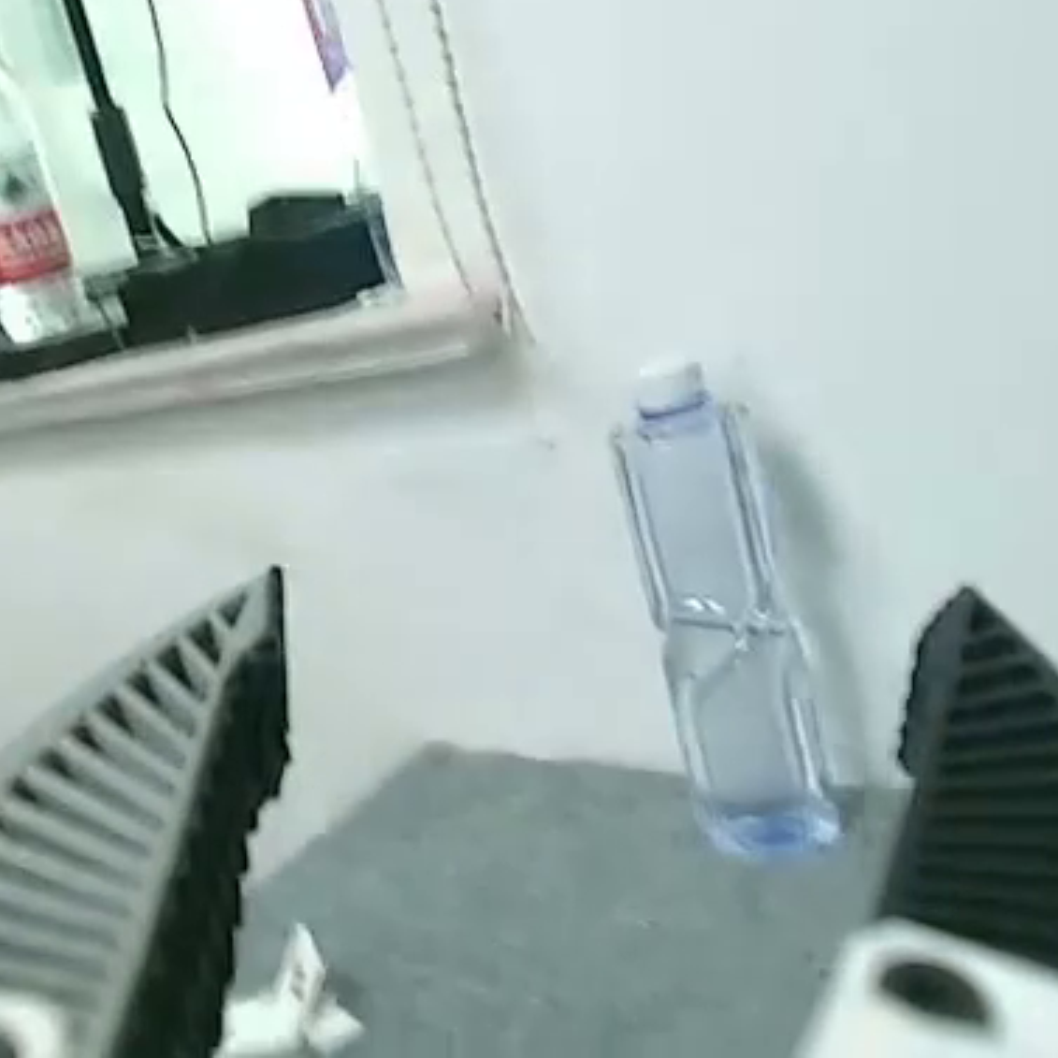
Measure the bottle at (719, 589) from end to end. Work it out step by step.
True span: about 21.5 cm
Edges: (670, 373), (780, 849)
Apparent span = sqrt((780 - 670)^2 + (849 - 373)^2) = 489 px
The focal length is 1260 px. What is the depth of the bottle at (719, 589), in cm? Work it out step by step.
Distance from the camera = focal length * true span / apparent span = 1260 * 21.5 / 489 = 55.4 cm
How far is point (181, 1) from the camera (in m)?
0.897
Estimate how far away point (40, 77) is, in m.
0.993
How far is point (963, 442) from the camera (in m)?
0.526
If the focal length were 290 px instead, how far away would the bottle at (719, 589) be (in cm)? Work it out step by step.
Distance from the camera = focal length * true span / apparent span = 290 * 21.5 / 489 = 12.8 cm
